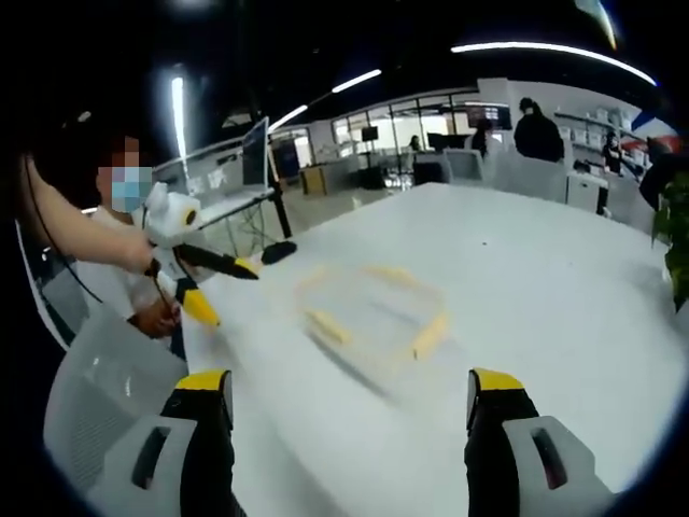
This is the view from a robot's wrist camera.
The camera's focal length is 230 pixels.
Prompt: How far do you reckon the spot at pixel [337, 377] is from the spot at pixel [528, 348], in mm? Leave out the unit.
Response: 242

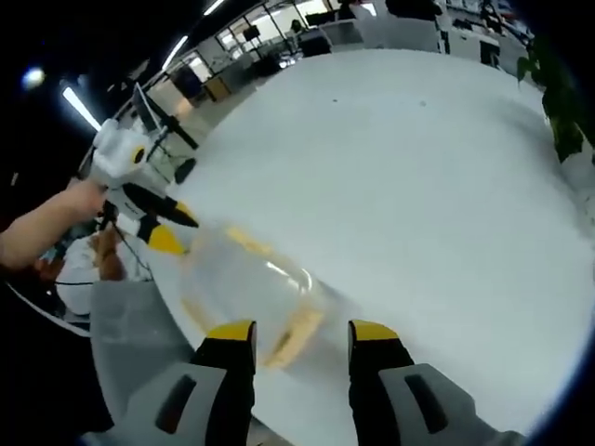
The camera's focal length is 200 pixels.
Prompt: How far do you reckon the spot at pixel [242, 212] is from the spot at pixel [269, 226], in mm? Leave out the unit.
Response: 73

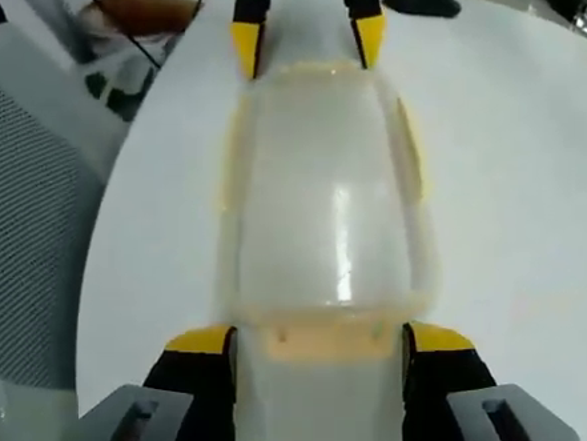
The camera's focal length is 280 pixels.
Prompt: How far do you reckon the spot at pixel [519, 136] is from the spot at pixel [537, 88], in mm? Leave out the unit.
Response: 99

